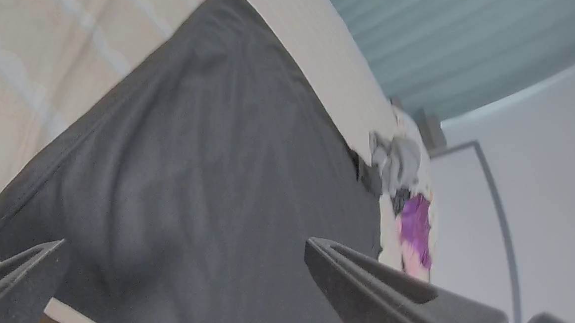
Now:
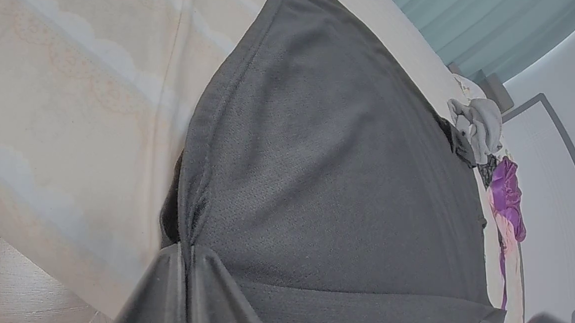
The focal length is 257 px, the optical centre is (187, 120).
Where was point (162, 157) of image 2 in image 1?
[32, 154]
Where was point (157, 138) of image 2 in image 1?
[31, 139]
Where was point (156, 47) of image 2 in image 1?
[50, 61]
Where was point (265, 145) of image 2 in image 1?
[123, 156]
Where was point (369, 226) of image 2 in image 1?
[216, 237]
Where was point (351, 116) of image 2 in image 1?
[229, 139]
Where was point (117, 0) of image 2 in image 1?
[29, 14]
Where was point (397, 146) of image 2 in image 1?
[277, 171]
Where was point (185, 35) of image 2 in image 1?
[81, 52]
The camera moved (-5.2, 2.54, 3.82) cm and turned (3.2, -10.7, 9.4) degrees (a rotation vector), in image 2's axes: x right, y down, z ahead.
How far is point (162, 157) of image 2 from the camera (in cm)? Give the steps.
Match in image 1: (32, 154)
Lens distortion: too large to triangulate
Depth by eye ≈ 12.2 cm
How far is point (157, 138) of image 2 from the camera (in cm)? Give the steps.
Match in image 1: (31, 139)
Lens distortion: too large to triangulate
Depth by eye ≈ 12.5 cm
